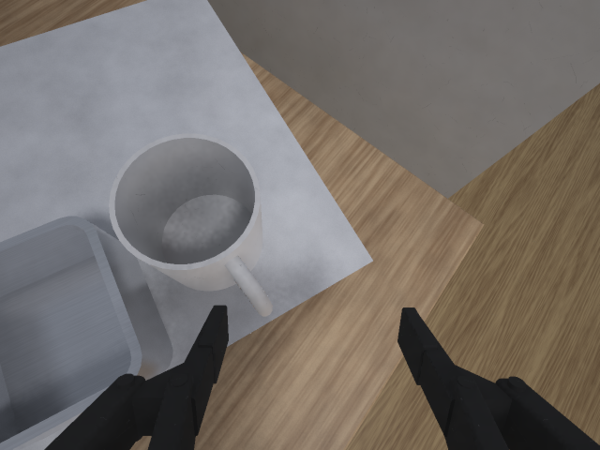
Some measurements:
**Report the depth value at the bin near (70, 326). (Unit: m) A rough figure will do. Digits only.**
0.24

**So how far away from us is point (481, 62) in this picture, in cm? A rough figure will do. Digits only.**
38

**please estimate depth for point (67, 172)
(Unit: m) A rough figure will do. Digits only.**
0.28

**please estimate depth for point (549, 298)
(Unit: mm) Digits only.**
1099

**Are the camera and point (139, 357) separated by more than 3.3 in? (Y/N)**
Y

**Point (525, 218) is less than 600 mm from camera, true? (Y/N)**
N

